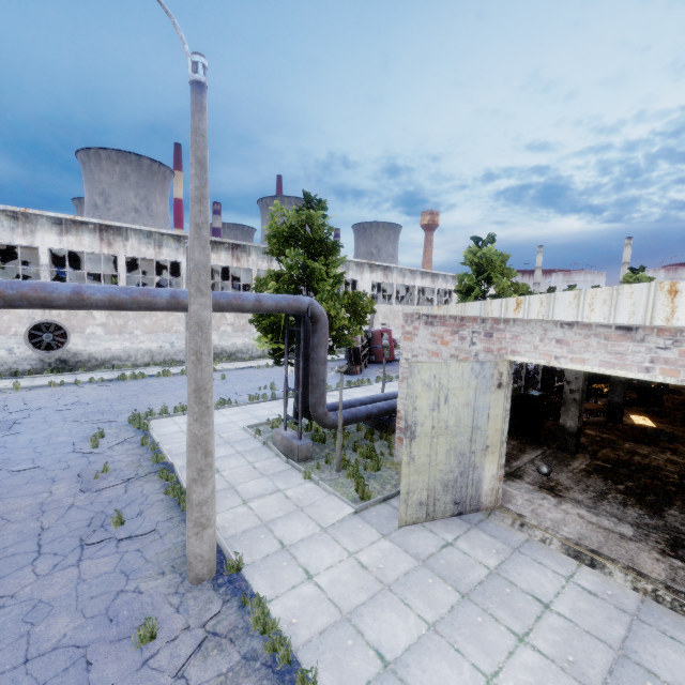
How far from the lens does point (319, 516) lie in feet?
27.3

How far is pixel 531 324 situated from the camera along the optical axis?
26.2 ft

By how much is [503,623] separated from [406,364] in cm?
663

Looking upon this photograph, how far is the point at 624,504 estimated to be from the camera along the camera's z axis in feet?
30.3

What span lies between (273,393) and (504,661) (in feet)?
48.5

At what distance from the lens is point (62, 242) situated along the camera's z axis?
21734mm

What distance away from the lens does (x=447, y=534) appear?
25.8 feet

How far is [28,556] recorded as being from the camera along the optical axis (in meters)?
6.75

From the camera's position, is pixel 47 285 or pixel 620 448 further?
pixel 620 448

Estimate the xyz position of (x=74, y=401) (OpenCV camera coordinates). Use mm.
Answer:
(-12806, 2837, 16359)

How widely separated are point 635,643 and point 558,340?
17.3ft

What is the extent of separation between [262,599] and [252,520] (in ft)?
7.49

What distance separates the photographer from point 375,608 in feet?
19.3

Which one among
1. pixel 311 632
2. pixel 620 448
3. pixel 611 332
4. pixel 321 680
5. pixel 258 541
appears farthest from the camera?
pixel 620 448

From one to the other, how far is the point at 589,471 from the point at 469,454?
587 centimetres

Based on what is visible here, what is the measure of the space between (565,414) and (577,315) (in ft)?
22.9

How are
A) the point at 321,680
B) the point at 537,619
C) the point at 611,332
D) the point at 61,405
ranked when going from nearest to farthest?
the point at 321,680 → the point at 537,619 → the point at 611,332 → the point at 61,405

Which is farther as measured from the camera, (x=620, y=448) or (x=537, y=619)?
(x=620, y=448)

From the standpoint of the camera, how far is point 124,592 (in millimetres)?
6004

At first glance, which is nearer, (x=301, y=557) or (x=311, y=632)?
(x=311, y=632)

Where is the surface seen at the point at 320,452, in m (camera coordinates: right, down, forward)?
(-0.77, 3.85, 12.01)

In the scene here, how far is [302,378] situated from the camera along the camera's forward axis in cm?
1124

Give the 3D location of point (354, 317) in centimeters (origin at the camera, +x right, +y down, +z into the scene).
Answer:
(47, -97, 1318)
